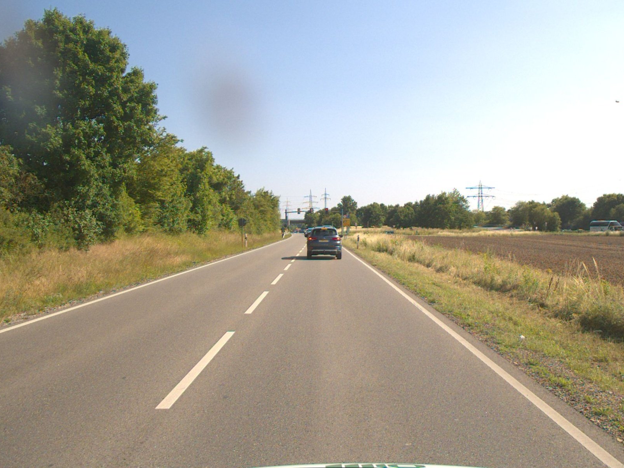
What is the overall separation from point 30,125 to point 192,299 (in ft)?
40.4

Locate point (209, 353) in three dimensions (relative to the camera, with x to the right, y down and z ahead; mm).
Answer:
(-1235, 1377, 7661)

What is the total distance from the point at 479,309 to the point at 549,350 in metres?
4.09

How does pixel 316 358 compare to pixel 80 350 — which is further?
pixel 80 350

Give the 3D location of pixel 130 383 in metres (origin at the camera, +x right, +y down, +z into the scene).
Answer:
(-1.78, 1.40, 6.28)

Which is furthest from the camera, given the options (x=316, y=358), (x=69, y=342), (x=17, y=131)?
(x=17, y=131)

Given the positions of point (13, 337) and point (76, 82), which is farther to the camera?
point (76, 82)

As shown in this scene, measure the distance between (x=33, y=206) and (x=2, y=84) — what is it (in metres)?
4.64

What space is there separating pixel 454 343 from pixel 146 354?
13.2ft

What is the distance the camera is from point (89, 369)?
6.96 m

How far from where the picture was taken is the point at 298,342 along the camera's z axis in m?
8.44

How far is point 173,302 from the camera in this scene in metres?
13.0

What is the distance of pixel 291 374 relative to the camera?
6.65 meters

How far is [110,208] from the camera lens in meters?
25.5

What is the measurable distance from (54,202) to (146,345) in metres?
16.0

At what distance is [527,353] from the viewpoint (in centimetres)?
793

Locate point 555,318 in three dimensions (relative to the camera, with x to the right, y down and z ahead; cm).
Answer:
(437, 143, 1110)

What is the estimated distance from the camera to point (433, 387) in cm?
612

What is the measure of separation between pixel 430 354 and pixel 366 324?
2480 millimetres

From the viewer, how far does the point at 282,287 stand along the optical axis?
53.2 feet

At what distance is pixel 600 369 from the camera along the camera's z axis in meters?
7.03

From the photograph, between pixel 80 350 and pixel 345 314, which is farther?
pixel 345 314

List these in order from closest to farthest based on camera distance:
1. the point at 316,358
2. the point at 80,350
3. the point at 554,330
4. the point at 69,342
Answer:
the point at 316,358, the point at 80,350, the point at 69,342, the point at 554,330
